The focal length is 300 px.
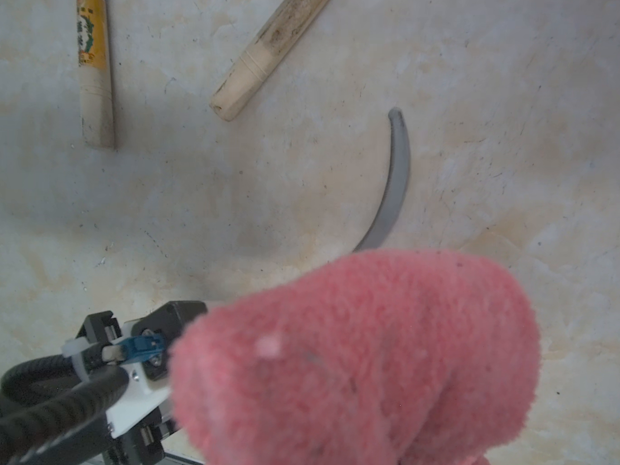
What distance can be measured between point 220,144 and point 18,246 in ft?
0.986

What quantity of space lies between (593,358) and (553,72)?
0.620 feet

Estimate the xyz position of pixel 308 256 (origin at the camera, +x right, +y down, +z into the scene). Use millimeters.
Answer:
(1, 21, 272)

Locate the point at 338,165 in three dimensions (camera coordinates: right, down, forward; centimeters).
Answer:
(2.5, -5.0, 25.6)

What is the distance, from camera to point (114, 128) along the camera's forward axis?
1.126 feet

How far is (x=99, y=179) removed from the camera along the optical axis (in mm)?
356

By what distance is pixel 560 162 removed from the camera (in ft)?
0.636

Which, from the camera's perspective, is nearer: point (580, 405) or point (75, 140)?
point (580, 405)

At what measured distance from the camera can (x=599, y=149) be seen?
0.185 m

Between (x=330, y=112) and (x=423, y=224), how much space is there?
0.373 feet

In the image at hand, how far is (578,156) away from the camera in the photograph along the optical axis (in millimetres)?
190

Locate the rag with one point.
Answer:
[358, 371]

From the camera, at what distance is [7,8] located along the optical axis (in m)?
0.387

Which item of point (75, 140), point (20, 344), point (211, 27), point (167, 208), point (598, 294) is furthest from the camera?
point (20, 344)

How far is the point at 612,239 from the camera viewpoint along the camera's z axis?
0.183 meters

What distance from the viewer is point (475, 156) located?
0.215m

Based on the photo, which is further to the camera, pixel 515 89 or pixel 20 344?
pixel 20 344

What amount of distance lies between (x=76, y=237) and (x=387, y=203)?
1.133 feet
